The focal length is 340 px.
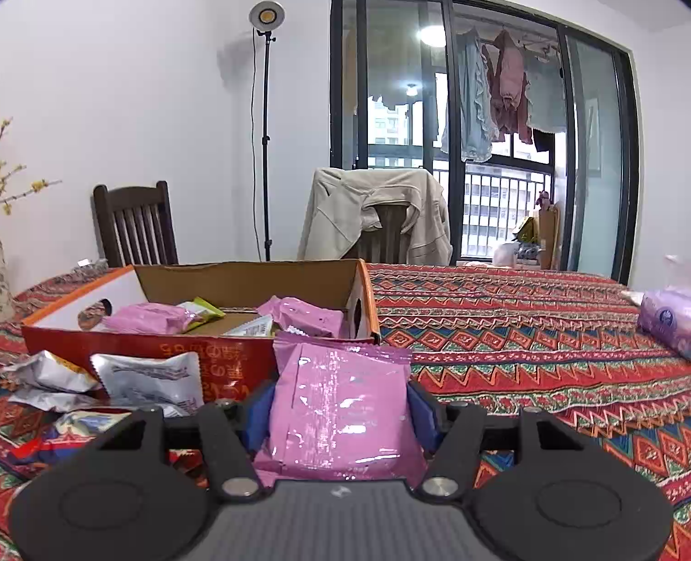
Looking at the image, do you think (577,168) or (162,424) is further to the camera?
(577,168)

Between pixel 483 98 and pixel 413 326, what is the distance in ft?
8.324

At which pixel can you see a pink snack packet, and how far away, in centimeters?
(341, 402), 11.8 centimeters

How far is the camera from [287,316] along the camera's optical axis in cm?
32.1

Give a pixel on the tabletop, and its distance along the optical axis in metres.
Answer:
(546, 343), 0.342 metres

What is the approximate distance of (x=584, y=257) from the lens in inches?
81.64

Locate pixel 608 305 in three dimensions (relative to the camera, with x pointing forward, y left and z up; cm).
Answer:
(47.1, -46.8, -3.3)

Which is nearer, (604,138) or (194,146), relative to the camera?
(194,146)

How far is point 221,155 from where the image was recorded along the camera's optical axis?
66.39 inches

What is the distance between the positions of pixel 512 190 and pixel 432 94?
2140 millimetres

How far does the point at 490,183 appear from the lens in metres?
3.521

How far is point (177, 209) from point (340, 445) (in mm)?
1425

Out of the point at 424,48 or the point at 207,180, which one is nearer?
the point at 207,180

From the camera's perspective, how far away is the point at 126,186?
0.939 meters

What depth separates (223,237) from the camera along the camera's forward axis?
5.858ft

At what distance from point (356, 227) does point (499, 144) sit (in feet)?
9.935

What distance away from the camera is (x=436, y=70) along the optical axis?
6.030ft

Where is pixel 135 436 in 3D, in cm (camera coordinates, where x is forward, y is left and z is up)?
(7.0, 5.6, -4.0)

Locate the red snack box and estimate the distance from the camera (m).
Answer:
[231, 366], 0.207 m

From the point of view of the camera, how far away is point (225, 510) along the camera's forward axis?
4.5 centimetres
